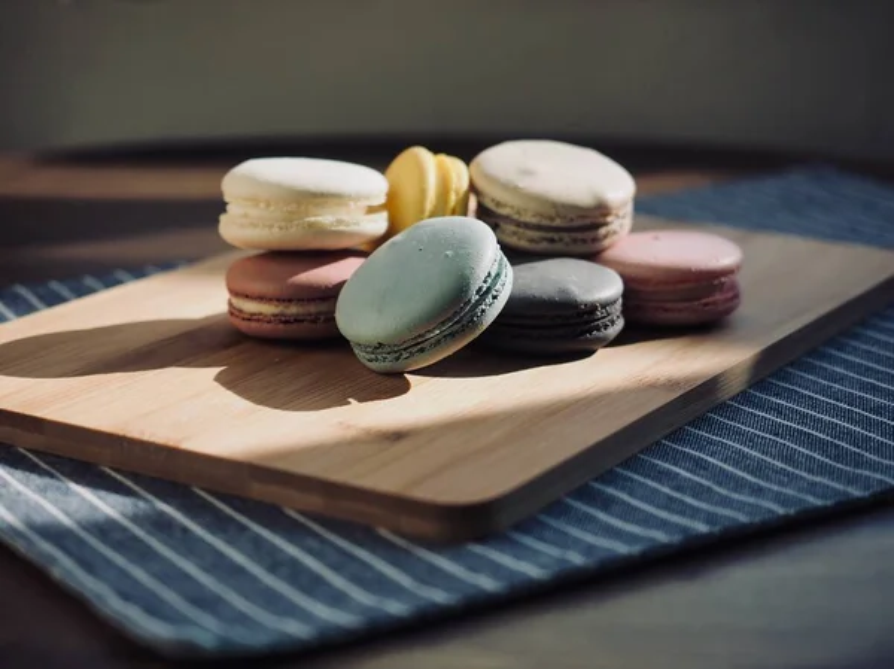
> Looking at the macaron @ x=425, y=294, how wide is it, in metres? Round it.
Roughly 0.05 metres.
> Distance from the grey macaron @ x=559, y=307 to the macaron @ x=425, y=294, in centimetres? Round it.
Roughly 5 centimetres.
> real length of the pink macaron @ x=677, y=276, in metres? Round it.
Roughly 0.04 metres.
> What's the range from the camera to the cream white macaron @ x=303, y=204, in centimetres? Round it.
Roughly 67 centimetres.
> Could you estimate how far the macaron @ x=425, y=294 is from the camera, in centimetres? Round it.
Roughly 63 centimetres.
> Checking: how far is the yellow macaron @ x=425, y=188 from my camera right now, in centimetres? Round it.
Roughly 69 centimetres.
